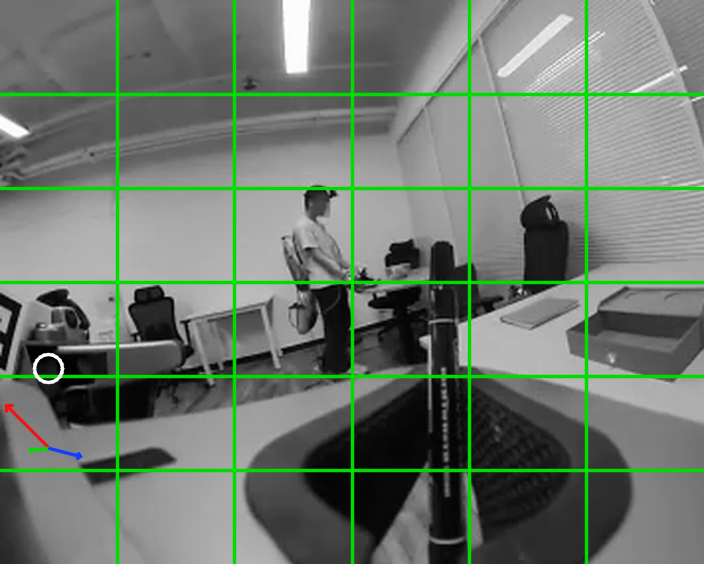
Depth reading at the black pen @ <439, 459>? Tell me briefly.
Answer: Maybe 0.1 metres.
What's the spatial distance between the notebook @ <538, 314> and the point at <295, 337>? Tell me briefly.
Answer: About 3.4 metres apart.
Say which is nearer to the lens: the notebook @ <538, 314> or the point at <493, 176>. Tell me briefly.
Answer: The notebook @ <538, 314>, by the look of it.
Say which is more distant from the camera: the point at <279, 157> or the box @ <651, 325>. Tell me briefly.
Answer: It's the point at <279, 157>.
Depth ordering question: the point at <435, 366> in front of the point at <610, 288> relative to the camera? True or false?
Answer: True.
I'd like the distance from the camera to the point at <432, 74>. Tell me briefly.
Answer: Close to 2.3 metres.
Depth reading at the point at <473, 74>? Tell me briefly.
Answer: Looks like 1.7 metres.
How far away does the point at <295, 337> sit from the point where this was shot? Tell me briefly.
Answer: Estimated at 3.9 metres.
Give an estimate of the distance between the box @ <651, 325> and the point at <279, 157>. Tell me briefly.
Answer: Straight line: 4.0 metres.
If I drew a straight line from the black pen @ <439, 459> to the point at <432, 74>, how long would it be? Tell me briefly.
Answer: About 3.0 metres.
